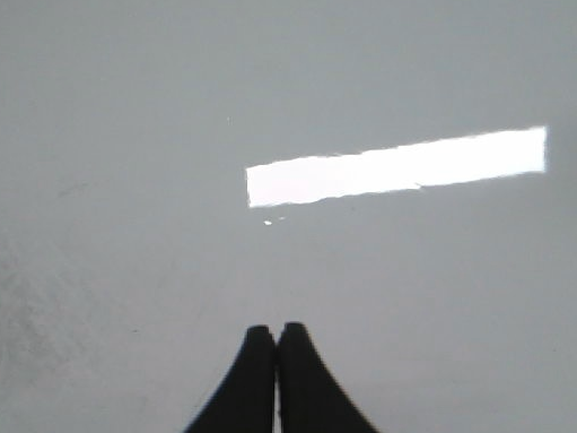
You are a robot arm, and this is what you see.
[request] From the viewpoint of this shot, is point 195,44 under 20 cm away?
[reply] No
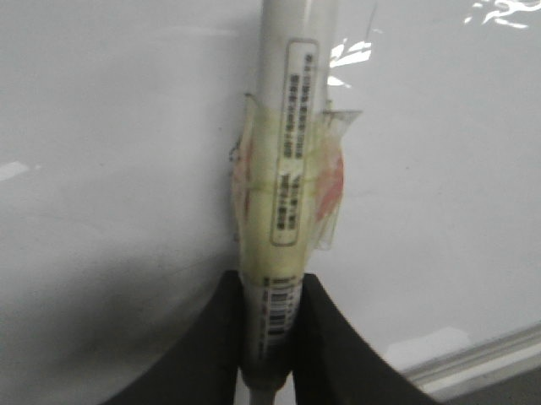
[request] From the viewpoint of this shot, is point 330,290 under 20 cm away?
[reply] Yes
